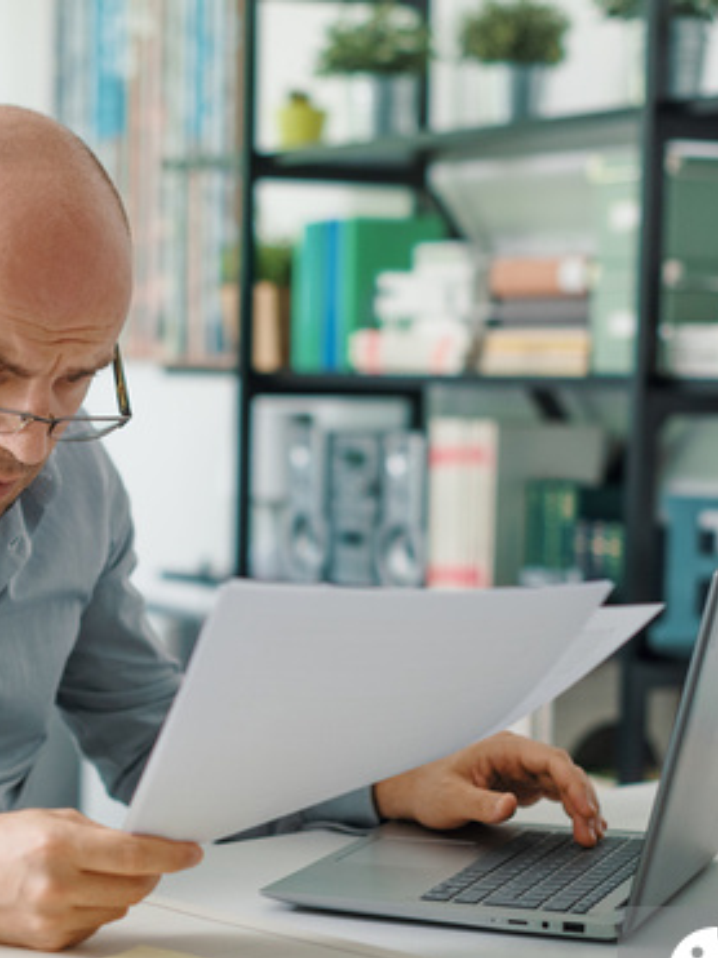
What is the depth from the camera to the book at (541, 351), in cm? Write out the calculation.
Opposite edges: (480, 350), (589, 352)
Actual size across the line of sight ≈ 16.6 cm
Apparent size = √((589 − 480)² + (352 − 350)²) = 109 px
Focal length ≈ 1950 px
Depth = focal length × actual size / apparent size = 1950 × 16.6 / 109 = 297.0 cm
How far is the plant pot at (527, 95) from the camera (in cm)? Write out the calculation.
Opposite edges: (527, 63), (528, 119)
Actual size across the line of sight ≈ 8.8 cm
Apparent size = √((528 − 527)² + (119 − 63)²) = 56 px
Depth = focal length × actual size / apparent size = 1950 × 8.8 / 56 = 306.4 cm
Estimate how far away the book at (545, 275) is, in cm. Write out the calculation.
Opposite edges: (488, 279), (591, 274)
Actual size across the line of sight ≈ 15.7 cm
Apparent size = √((591 − 488)² + (279 − 274)²) = 103 px
Depth = focal length × actual size / apparent size = 1950 × 15.7 / 103 = 297.2 cm
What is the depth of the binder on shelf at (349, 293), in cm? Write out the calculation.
Opposite edges: (346, 218), (345, 369)
Actual size across the line of sight ≈ 25.8 cm
Apparent size = √((346 − 345)² + (369 − 218)²) = 151 px
Depth = focal length × actual size / apparent size = 1950 × 25.8 / 151 = 333.2 cm
